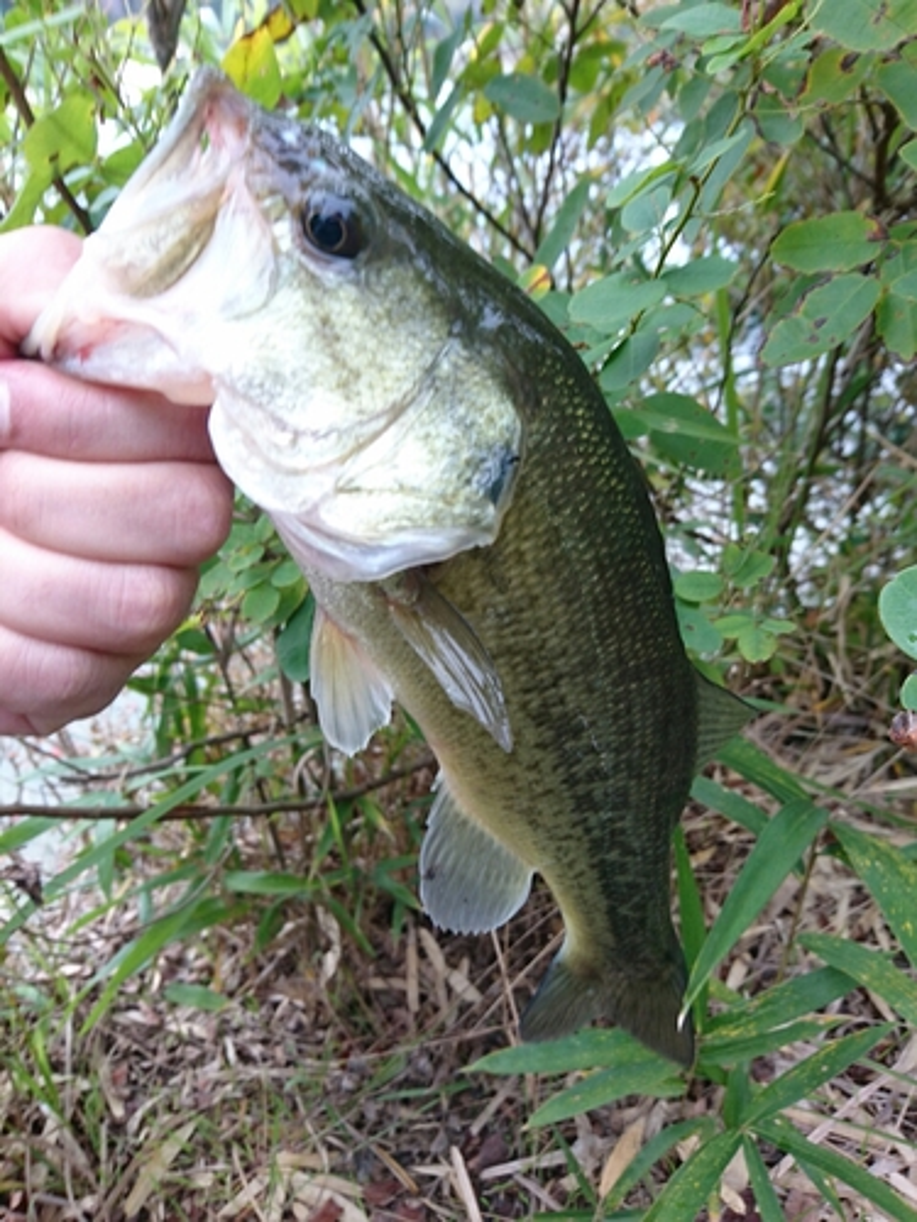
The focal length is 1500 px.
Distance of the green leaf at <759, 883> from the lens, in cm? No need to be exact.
~52 cm
